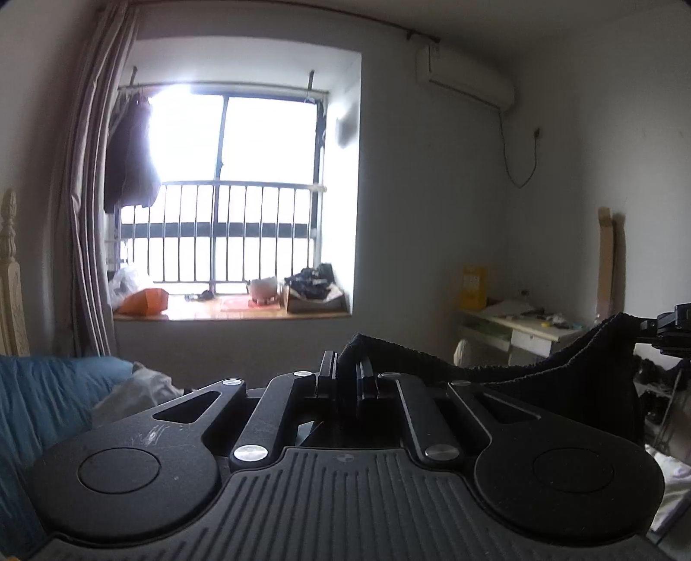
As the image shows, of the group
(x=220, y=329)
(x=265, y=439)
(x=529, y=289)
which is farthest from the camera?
(x=529, y=289)

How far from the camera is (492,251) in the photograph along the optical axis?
1.93m

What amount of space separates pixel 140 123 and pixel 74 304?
1.07 m

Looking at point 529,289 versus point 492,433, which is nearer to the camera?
point 492,433

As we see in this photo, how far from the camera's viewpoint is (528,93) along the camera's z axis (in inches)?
64.06

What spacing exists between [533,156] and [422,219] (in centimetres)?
89.9

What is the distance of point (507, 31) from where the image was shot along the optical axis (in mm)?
1413

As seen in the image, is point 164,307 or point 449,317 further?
point 449,317

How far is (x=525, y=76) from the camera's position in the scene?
1609 mm

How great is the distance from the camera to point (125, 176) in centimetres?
142.9

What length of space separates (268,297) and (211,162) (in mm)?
954

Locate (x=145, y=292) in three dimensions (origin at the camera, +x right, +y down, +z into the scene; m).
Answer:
(-1.042, 0.021, 1.437)

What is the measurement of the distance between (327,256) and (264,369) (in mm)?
818

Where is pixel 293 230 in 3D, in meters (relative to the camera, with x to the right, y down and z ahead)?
(-0.375, -0.397, 2.190)

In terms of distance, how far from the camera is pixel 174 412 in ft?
0.24

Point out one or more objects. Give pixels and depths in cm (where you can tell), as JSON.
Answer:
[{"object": "bright barred window", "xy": [225, 207]}, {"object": "desk", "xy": [508, 324], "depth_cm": 150.7}, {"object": "hanging dark coat", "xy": [130, 168], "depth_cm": 143.5}, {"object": "black knitted garment", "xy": [540, 380]}]

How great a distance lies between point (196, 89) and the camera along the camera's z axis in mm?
1625

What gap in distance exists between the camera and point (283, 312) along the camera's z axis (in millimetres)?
1708
